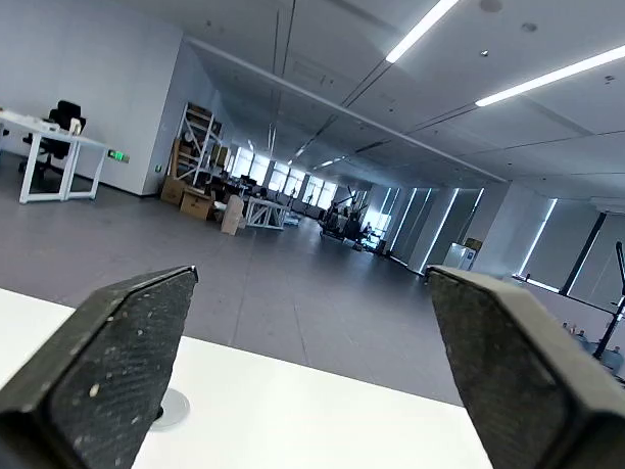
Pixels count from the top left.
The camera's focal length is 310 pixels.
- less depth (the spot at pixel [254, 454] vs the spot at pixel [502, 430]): spot at pixel [502, 430]
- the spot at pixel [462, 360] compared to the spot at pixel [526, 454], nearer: spot at pixel [526, 454]
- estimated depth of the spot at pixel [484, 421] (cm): 6.6
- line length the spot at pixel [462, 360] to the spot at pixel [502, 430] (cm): 1.7
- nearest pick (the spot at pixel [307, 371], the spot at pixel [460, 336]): spot at pixel [460, 336]
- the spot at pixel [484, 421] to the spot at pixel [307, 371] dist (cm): 45.6
